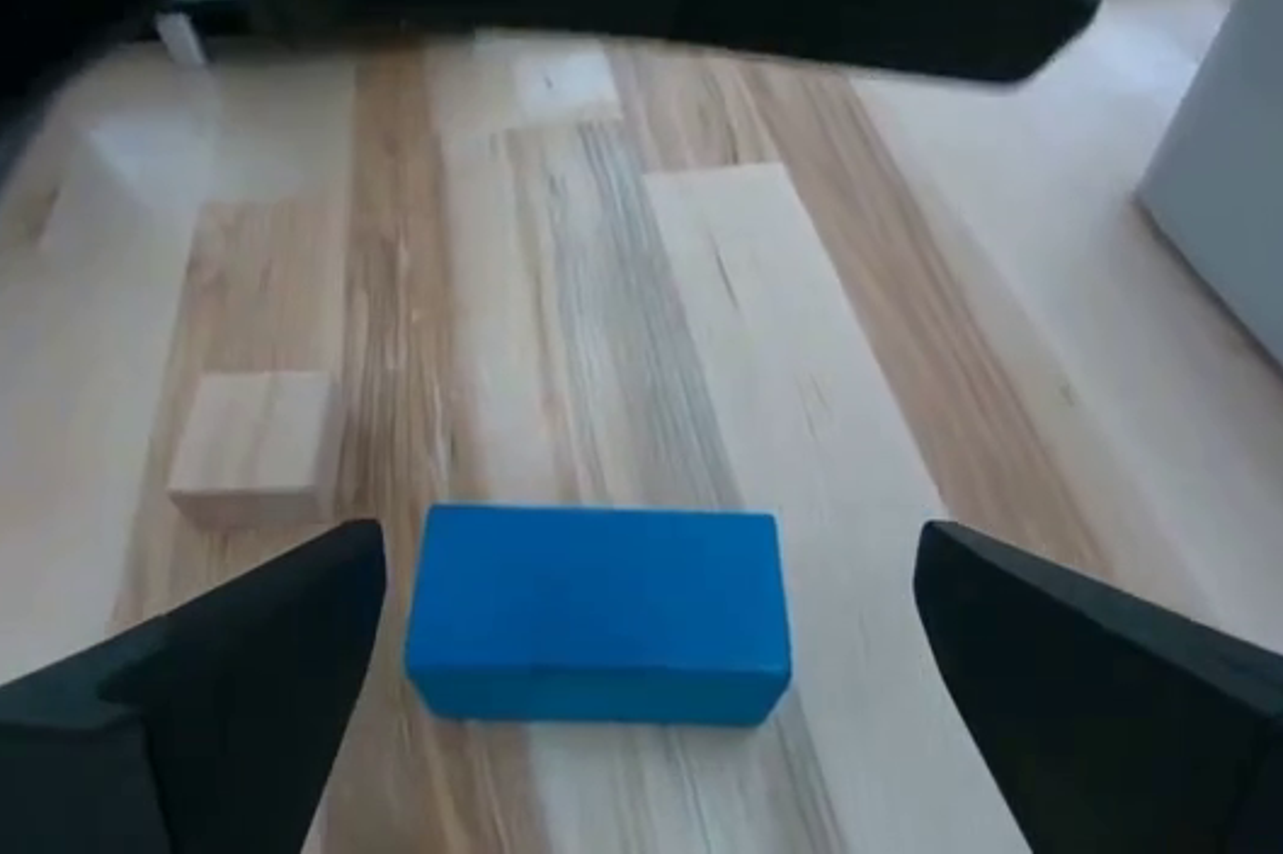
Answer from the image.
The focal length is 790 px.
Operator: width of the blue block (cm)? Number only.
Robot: 3.8
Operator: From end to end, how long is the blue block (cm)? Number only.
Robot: 5.9
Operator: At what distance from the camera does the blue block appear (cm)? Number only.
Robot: 12.3
